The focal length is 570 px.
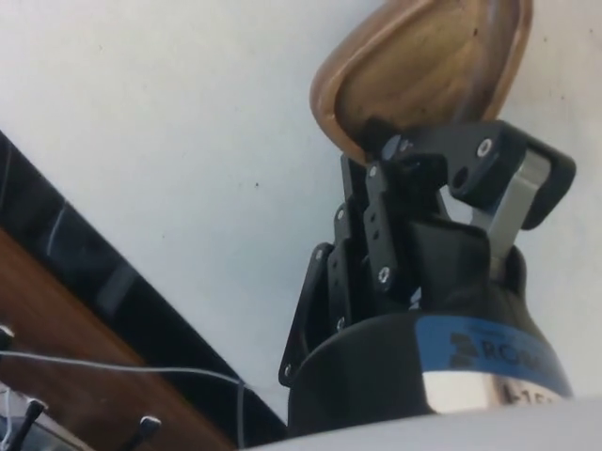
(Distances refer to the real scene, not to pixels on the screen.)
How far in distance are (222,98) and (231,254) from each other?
0.149 meters

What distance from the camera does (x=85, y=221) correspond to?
18.81 inches

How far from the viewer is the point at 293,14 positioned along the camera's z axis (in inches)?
11.09

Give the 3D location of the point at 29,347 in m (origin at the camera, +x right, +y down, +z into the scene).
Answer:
(-0.386, 0.158, 0.816)

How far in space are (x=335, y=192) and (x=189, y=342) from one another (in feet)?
1.101

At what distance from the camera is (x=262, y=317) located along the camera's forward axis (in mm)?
505

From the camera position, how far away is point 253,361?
1.879ft

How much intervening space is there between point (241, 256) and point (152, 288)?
12.5cm

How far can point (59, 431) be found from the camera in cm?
110.3

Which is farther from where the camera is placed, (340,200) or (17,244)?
(17,244)

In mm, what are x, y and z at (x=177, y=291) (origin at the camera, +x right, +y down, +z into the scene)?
(-113, 51, 517)

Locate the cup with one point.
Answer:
[423, 66]

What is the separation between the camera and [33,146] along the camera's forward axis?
42.1 centimetres

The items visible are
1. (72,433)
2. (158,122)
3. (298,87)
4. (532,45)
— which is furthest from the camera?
(72,433)

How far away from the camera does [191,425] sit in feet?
2.810

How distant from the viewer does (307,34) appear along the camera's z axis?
28.7cm

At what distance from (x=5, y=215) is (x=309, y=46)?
0.454m

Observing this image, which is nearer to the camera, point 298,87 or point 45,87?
point 298,87
